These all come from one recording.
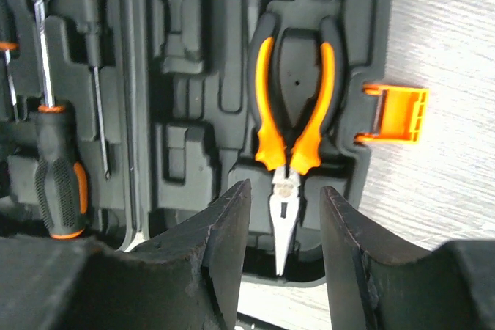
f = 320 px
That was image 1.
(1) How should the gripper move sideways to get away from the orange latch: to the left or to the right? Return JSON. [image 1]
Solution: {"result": "left"}
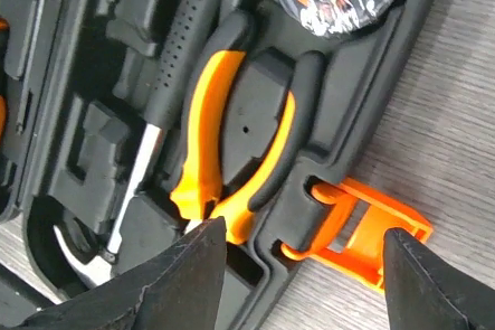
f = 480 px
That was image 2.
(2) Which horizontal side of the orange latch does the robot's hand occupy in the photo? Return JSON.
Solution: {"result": "left"}
